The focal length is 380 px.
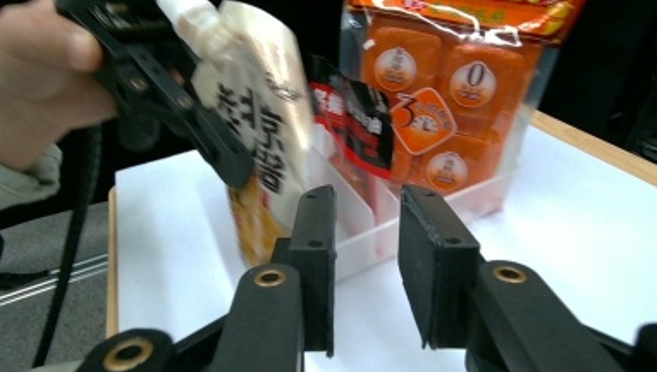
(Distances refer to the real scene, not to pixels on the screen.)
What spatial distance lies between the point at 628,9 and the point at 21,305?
2.134 m

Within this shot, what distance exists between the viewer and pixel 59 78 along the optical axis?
0.729ft

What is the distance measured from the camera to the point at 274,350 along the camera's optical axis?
0.052 meters

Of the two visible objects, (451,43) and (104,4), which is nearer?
(104,4)

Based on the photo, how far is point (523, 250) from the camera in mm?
316

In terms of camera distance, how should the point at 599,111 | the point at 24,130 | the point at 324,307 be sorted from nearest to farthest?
1. the point at 324,307
2. the point at 24,130
3. the point at 599,111

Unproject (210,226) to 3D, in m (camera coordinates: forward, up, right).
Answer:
(0.371, -0.040, -0.116)

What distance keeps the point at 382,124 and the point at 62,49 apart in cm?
18.7

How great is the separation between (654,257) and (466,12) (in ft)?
0.834

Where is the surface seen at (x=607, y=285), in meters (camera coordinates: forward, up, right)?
(0.284, -0.077, 0.218)

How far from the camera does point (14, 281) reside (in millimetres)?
1227

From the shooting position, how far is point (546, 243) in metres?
0.321

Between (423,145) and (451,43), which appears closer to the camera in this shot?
(451,43)

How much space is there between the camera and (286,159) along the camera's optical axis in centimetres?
16.8

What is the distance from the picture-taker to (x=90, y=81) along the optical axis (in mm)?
240

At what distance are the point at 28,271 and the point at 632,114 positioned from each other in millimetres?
2196

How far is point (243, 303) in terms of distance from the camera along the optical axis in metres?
0.062
